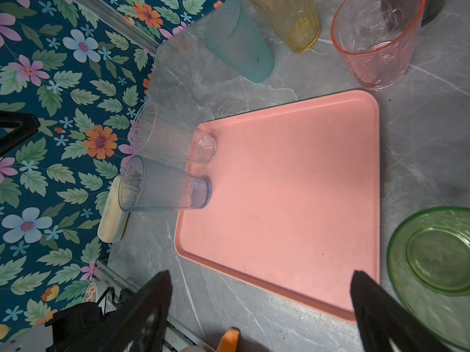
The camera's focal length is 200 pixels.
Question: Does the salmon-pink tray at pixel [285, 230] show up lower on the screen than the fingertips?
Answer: no

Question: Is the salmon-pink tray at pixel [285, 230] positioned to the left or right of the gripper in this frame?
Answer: right

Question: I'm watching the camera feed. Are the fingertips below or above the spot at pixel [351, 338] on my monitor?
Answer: above

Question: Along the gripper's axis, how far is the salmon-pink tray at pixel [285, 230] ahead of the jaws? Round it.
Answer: 7 in

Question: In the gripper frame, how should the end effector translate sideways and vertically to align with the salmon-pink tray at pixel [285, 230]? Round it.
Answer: 2 in to the right / 5 in down

